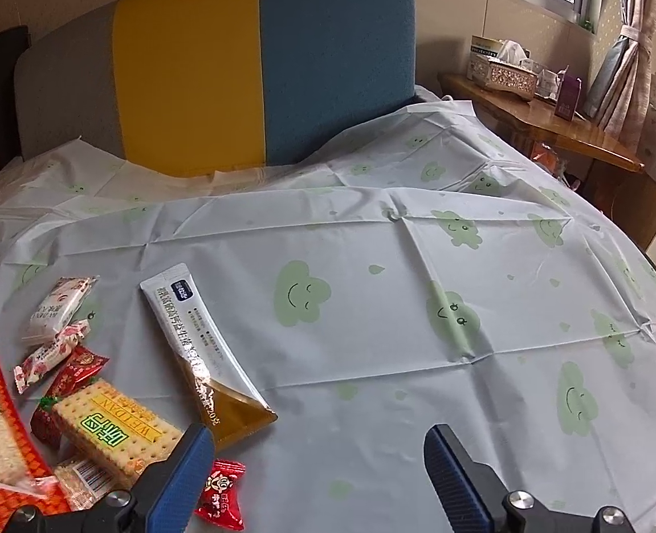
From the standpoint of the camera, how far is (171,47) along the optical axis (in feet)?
2.189

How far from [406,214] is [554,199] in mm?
275

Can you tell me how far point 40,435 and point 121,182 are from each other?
645mm

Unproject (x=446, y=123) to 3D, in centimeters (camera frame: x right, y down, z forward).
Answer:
(24.2, -30.6, 65.9)

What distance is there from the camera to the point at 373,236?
13.02 inches

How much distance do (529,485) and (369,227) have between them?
26.3cm

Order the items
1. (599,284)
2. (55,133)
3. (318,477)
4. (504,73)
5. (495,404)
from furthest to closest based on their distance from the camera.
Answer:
1. (504,73)
2. (55,133)
3. (599,284)
4. (495,404)
5. (318,477)

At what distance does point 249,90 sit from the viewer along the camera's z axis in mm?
752

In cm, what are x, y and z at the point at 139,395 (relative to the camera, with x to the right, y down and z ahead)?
(-12.9, 8.3, 20.2)

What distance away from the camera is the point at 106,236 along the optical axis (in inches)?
12.87

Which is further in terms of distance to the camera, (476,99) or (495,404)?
(476,99)

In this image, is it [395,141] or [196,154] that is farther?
[196,154]

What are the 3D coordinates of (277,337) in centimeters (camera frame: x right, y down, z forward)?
(-3.6, 5.0, 24.4)

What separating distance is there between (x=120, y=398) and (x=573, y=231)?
0.489 meters

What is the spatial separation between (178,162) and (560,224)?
2.700ft

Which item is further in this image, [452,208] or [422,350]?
[452,208]

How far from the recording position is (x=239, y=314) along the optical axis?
259mm

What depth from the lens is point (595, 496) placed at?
0.485ft

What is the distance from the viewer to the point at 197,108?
75.5cm

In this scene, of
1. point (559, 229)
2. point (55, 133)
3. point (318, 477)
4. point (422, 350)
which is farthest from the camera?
point (55, 133)

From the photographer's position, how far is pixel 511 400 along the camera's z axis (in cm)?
20.8

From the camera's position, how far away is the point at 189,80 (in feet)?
2.345

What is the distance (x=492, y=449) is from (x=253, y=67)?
0.847 meters
